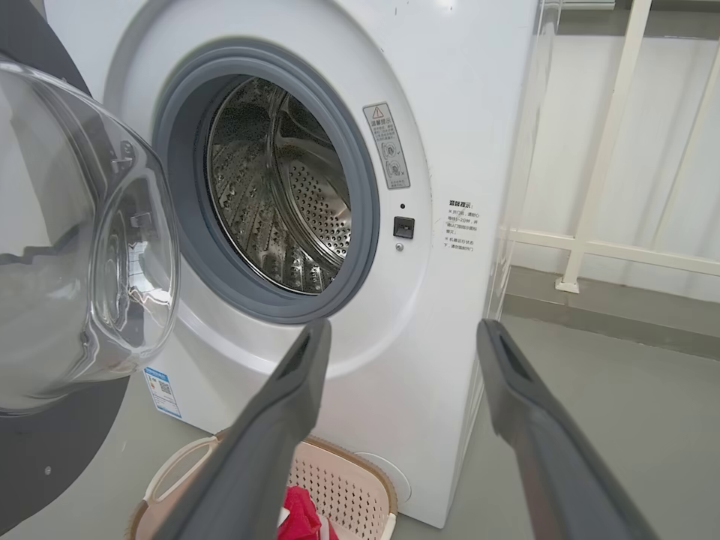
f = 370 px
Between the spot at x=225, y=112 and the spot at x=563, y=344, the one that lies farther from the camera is the spot at x=563, y=344.
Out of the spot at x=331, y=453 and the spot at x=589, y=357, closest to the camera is the spot at x=331, y=453.
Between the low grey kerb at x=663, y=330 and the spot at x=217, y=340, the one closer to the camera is the spot at x=217, y=340.
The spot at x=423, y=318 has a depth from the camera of forty centimetres.
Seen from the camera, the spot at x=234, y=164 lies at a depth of seventy-six centimetres.
